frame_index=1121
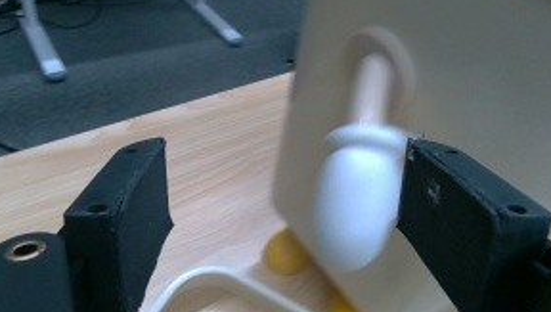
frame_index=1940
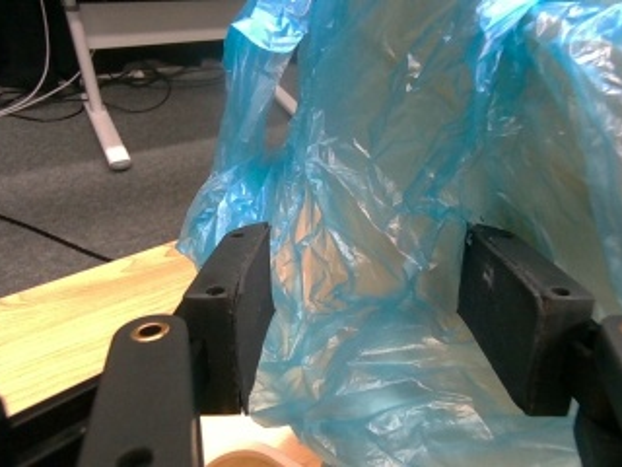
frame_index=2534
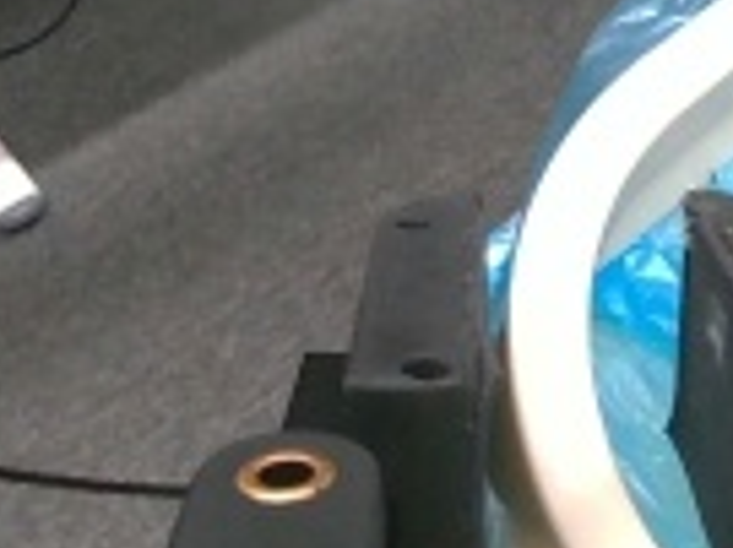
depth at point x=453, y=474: 8 cm
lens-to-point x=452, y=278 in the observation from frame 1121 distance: 8 cm
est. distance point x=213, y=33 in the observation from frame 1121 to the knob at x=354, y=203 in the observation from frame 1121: 179 cm
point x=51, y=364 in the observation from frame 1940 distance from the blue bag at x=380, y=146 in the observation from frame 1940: 32 cm
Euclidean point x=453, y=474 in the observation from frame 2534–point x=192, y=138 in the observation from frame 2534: 152 cm
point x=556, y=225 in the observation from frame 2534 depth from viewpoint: 10 cm
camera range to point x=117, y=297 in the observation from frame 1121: 7 cm
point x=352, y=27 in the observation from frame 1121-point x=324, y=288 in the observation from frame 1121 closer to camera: point x=352, y=27 in the observation from frame 1121
